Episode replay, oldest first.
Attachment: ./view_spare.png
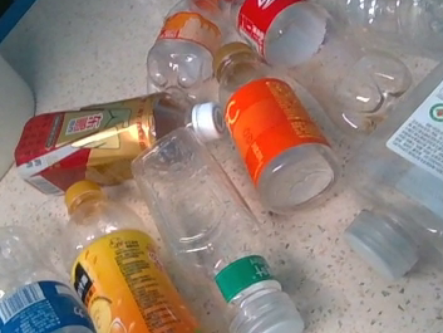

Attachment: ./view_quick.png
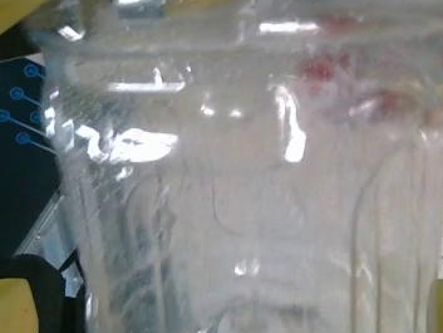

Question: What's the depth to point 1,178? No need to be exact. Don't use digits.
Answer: sixty-nine centimetres

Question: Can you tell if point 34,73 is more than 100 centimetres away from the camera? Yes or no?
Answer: no

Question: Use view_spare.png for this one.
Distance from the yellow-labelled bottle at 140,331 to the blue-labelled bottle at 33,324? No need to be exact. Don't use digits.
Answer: eight centimetres

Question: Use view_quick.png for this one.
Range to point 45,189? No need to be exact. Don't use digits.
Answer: seventy-three centimetres

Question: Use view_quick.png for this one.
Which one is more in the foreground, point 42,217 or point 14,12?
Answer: point 14,12

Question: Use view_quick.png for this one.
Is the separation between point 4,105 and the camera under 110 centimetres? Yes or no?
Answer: yes

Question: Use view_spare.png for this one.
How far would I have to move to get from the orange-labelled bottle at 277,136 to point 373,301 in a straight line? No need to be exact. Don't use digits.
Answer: twelve centimetres

